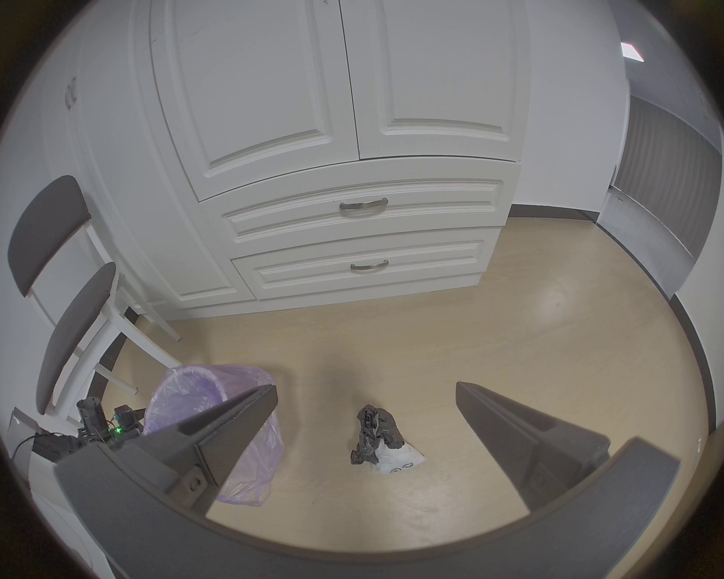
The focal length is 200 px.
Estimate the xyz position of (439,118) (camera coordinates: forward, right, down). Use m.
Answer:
(0.296, 0.155, -0.343)

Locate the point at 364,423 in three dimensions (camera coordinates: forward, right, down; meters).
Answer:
(0.310, 0.005, 0.241)

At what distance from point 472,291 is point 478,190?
0.380 metres

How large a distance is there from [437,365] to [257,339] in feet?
1.923

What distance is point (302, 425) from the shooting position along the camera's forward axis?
0.422 m

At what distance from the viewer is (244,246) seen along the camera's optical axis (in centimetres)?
47.4

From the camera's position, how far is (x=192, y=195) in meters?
0.352

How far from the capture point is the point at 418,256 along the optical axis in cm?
54.9

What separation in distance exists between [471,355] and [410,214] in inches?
16.70

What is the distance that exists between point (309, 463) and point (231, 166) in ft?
2.273

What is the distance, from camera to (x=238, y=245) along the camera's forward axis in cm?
47.0

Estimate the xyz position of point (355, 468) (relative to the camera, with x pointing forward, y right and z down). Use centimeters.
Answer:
(34.3, -1.5, 40.0)

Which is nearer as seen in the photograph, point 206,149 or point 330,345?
point 206,149

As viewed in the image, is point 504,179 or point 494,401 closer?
point 494,401

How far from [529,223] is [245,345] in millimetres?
1689

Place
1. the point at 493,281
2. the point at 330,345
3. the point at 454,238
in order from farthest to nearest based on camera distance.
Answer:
the point at 493,281 > the point at 330,345 > the point at 454,238

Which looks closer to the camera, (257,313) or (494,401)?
(494,401)

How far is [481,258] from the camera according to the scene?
1.860 feet

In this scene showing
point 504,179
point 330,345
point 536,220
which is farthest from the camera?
point 536,220

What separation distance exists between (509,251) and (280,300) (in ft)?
3.430

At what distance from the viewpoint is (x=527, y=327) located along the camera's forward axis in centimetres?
52.9

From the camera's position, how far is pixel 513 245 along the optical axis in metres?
0.842

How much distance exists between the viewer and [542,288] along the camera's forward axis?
628 mm
